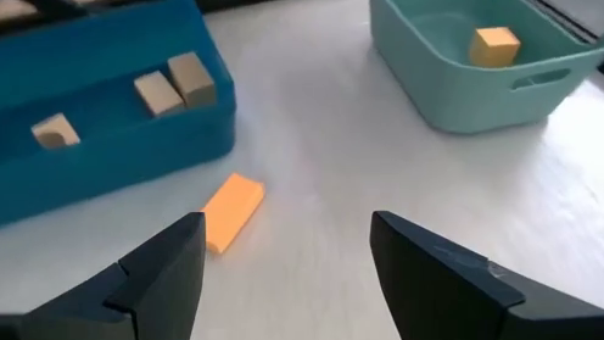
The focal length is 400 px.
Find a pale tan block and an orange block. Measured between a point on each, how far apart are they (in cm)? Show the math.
Pale tan block: pixel (56, 135), depth ≈ 34.3 cm
Orange block: pixel (229, 210), depth ≈ 29.3 cm
Gap across the image ≈ 16.5 cm
Depth gap = 34.3 − 29.3 = 5.0 cm
Distance = √(gap across the image² + depth gap²) = √(16.5² + 5.0²) = 17.2 cm
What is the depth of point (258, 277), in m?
0.273
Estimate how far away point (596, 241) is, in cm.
26.5
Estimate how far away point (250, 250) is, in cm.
28.7
